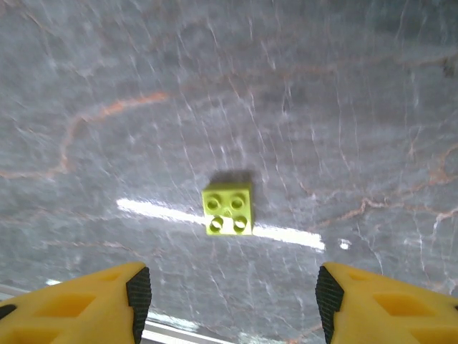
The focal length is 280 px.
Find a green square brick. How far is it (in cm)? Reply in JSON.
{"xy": [227, 209], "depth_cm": 18.4}
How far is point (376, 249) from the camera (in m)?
0.193
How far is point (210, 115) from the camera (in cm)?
19.1
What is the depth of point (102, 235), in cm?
22.9
